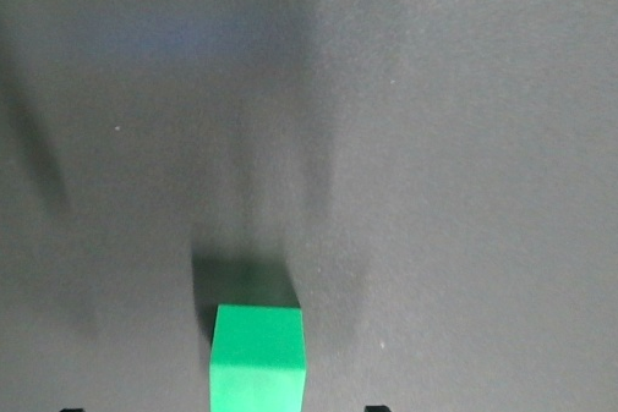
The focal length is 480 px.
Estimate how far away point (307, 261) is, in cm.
18.4
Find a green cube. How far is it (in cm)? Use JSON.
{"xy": [257, 357], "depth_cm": 17.6}
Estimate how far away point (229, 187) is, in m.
0.168
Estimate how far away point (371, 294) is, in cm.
19.2
